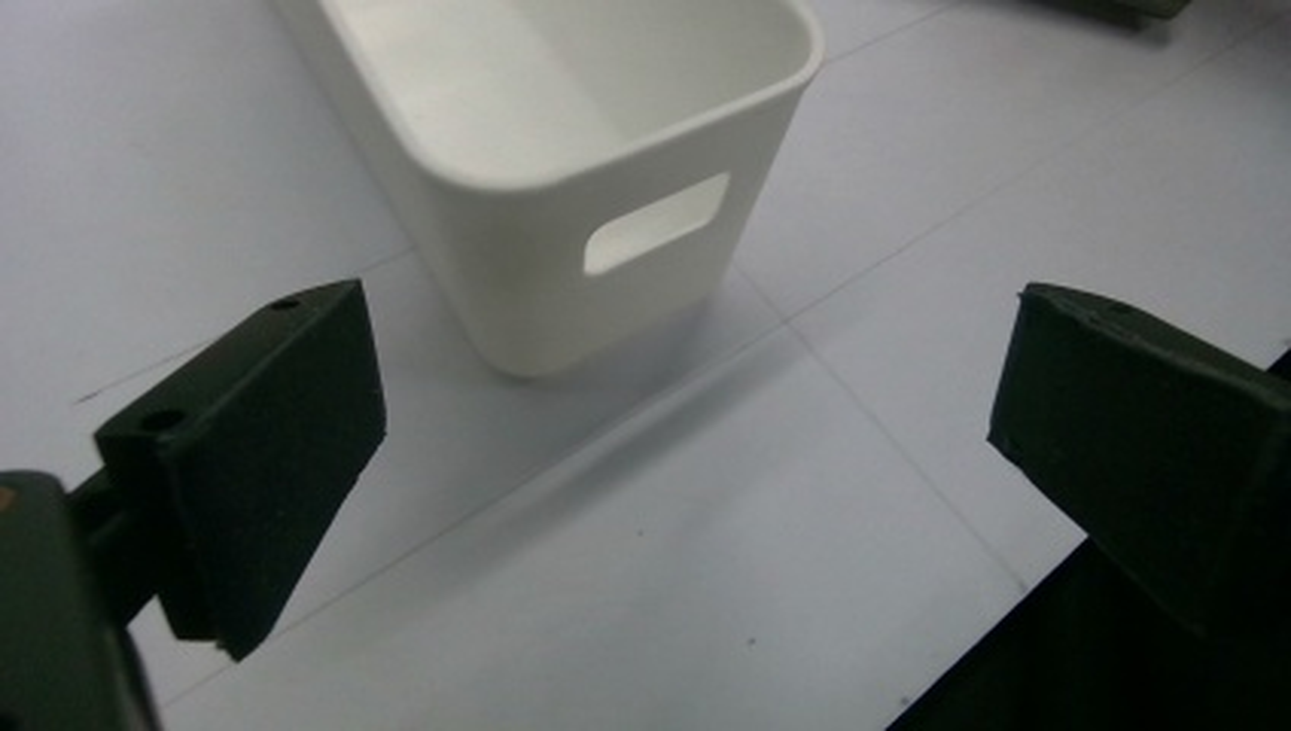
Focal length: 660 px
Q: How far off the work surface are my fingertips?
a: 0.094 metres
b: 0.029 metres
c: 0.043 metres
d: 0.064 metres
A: a
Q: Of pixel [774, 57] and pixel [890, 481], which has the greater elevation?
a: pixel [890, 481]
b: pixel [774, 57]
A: b
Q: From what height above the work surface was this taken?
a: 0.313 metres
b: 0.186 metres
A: b
